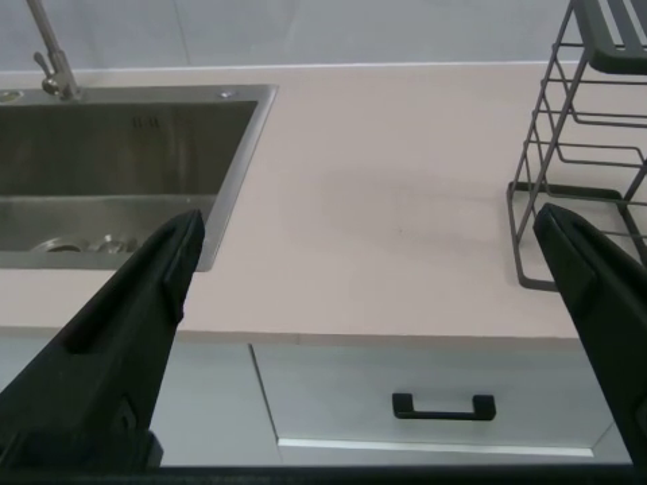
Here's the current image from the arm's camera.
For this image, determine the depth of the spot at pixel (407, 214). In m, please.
0.447
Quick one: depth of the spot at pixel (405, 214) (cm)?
44.7
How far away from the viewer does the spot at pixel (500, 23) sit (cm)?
72.4
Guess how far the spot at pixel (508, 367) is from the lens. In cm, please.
38.0
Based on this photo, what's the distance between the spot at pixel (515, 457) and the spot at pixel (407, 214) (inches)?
12.5
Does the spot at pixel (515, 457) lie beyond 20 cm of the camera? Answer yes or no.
yes
